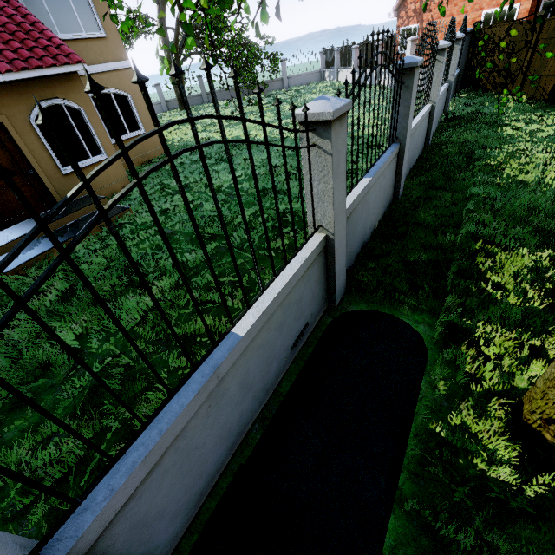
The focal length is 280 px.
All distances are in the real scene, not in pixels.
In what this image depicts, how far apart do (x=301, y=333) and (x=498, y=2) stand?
752 inches

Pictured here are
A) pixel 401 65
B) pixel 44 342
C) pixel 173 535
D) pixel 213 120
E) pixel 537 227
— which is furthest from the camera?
pixel 213 120

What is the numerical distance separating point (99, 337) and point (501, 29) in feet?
54.2

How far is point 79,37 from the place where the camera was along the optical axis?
8898mm

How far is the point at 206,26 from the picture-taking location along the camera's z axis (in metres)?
3.16

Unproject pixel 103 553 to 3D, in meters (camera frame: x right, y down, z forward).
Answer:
(-1.02, 1.62, 1.62)

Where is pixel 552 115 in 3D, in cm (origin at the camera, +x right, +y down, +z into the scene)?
(910, -535, 917)

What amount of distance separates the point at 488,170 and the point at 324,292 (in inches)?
230

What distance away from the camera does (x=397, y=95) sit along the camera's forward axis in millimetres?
4887

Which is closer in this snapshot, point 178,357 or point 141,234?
point 178,357

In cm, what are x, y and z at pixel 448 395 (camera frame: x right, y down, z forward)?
(176, 122, 286)

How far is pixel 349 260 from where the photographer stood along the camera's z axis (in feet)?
14.8

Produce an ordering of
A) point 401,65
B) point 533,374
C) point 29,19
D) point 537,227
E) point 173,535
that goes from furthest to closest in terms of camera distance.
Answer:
point 29,19, point 401,65, point 537,227, point 533,374, point 173,535

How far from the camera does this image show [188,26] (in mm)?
2705

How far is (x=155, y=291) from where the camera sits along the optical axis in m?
4.41

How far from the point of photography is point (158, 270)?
536cm

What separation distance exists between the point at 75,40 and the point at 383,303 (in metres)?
12.3

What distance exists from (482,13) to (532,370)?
62.5ft

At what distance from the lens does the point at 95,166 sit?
8.30m

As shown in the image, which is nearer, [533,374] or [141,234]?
[533,374]

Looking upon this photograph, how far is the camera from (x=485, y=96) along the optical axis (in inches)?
436

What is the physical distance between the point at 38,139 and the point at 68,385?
707 centimetres

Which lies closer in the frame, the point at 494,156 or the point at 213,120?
the point at 494,156
